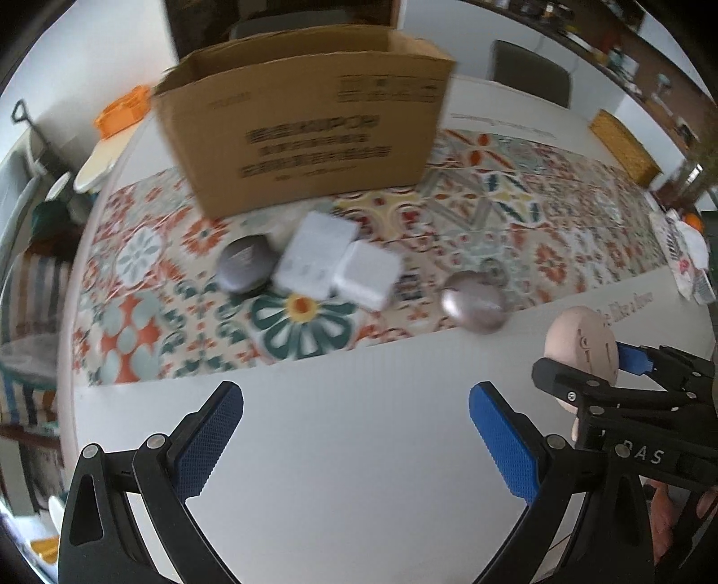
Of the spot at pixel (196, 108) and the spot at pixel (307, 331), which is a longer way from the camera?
The spot at pixel (307, 331).
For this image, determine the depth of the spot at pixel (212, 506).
Approx. 15.4 centimetres.
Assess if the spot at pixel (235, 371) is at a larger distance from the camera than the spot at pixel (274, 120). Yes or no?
Yes.
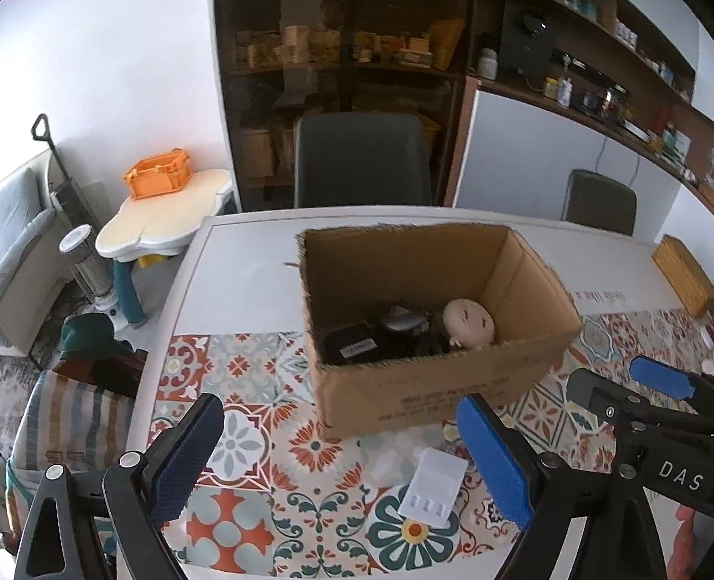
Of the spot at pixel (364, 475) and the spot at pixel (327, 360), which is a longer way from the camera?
The spot at pixel (327, 360).
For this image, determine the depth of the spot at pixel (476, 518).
Approx. 22.9 centimetres.
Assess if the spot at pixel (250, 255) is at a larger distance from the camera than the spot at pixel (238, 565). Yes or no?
Yes.
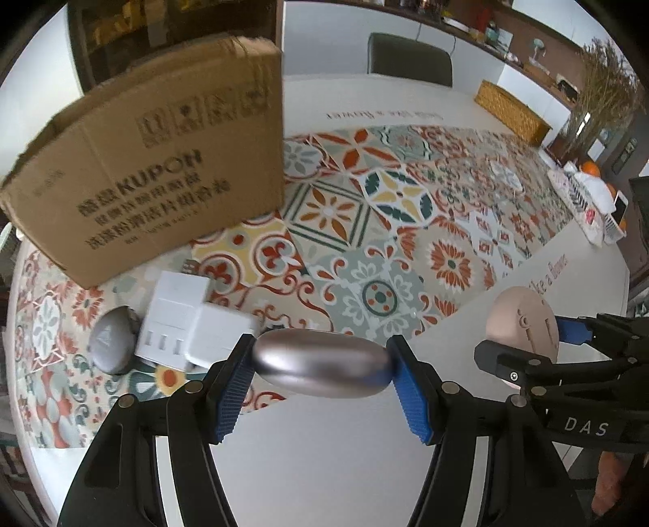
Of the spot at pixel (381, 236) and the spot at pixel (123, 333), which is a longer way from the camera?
The spot at pixel (381, 236).
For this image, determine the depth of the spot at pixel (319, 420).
Approx. 15.5 centimetres.
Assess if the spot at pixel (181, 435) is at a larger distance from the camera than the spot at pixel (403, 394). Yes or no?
No.
